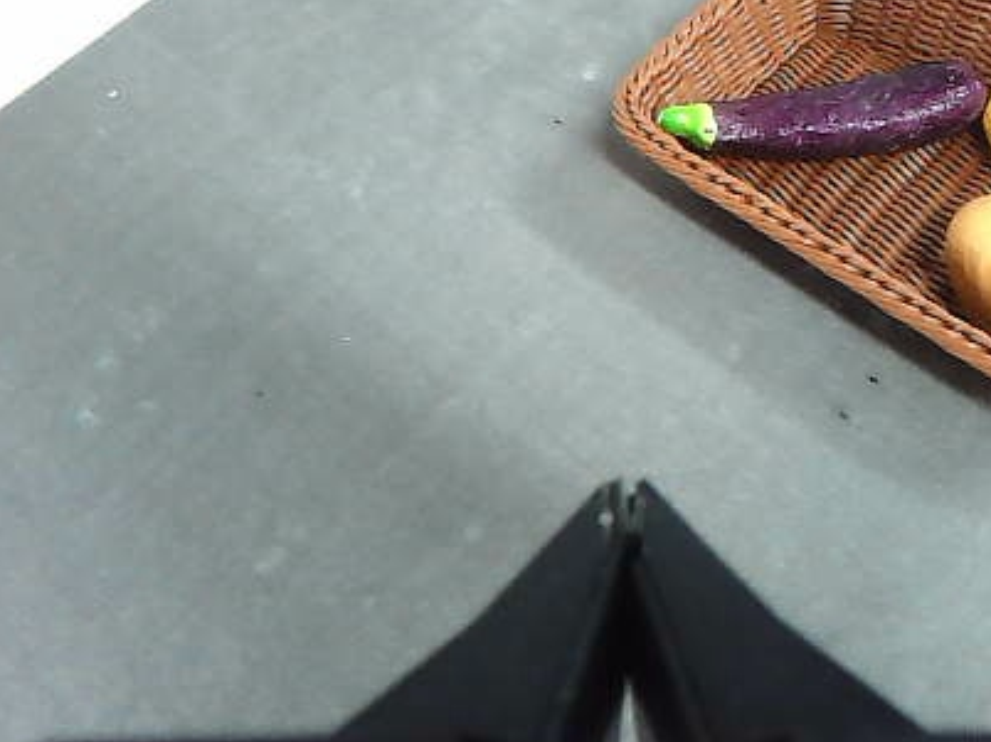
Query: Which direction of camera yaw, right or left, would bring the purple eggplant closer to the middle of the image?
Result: right
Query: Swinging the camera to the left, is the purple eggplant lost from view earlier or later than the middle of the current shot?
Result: earlier
